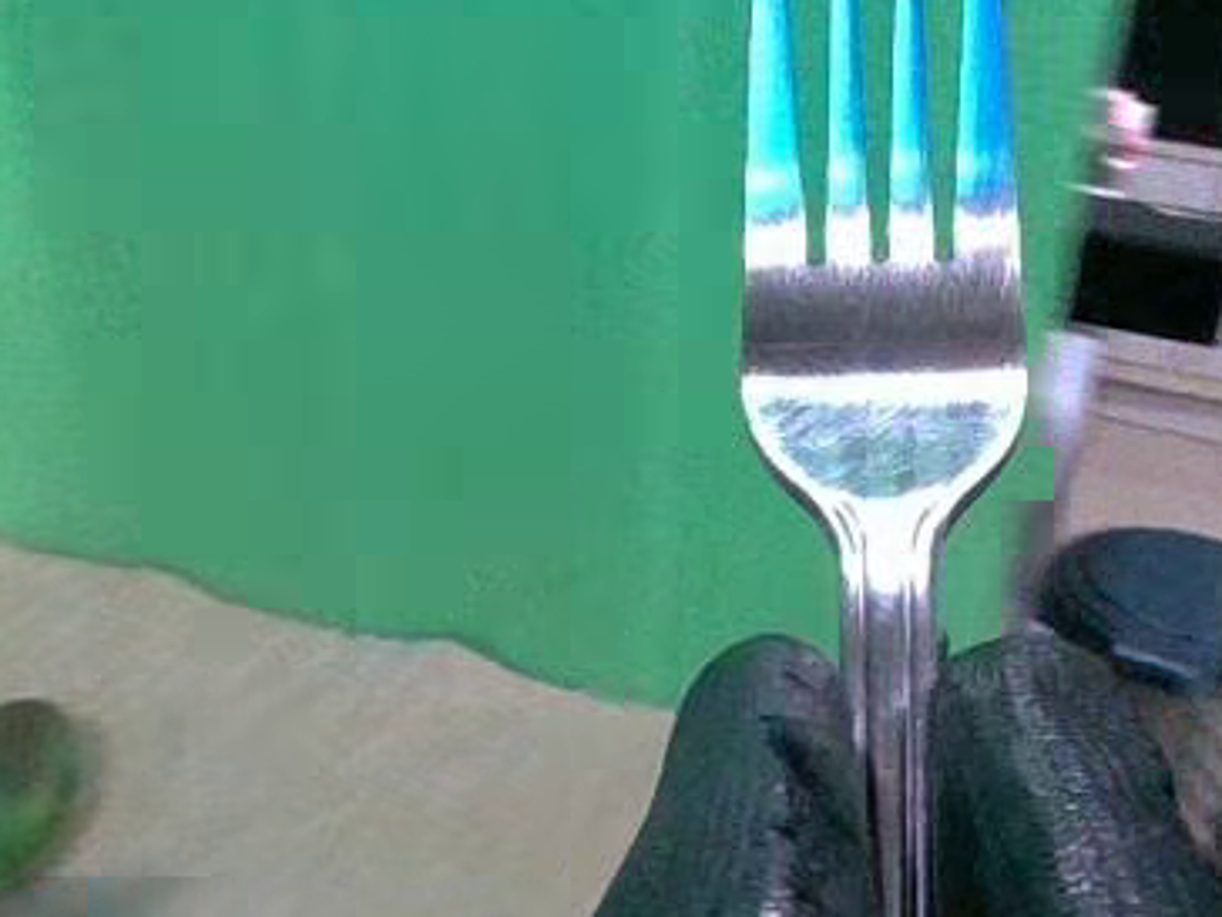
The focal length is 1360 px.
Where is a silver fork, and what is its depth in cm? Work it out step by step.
Pixel: (877, 364)
Edges: (746, 409), (1025, 409)
Size in the image = 1025 - 746 = 279 px
True size ≈ 2.5 cm
Depth = focal length * true size / size in the image = 1360 * 2.5 / 279 = 12.2 cm
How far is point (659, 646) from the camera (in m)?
0.376
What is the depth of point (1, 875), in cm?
30.7
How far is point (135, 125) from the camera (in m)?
0.345
